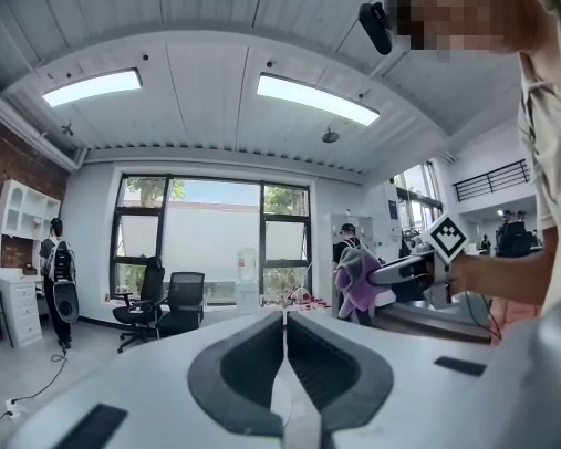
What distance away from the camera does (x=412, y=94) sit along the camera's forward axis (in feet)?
4.270

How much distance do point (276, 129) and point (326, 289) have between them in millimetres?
2511

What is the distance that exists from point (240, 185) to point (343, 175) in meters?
2.045

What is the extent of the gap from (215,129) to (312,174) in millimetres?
1810

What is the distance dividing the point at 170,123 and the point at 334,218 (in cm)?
276.9

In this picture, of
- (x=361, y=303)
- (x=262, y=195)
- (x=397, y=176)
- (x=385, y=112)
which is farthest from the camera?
(x=397, y=176)

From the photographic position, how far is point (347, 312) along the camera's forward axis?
0.305 m

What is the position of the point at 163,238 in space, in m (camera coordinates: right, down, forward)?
(-1.978, 0.226, 2.468)

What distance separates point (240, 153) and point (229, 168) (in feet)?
1.059

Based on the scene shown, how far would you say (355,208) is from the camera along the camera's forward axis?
3212 mm

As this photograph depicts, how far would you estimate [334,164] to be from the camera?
303.8 centimetres

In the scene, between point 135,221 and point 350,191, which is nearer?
point 135,221

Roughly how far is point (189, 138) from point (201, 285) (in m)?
2.175

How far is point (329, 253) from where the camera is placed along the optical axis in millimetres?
2490

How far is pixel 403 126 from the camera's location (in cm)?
183.5

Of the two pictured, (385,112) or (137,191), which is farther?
(137,191)

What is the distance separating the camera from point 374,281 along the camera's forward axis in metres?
0.269

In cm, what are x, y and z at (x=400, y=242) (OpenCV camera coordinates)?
(281.0, 42.1, 340.2)

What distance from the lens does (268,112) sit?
1.842 meters

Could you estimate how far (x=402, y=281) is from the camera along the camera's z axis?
24.2 cm

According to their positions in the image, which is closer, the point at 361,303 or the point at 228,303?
the point at 361,303

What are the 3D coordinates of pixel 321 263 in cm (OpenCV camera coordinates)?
(68.2, 65.6, 267.8)

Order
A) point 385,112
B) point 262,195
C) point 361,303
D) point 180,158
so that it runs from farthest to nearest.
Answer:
point 262,195
point 180,158
point 385,112
point 361,303
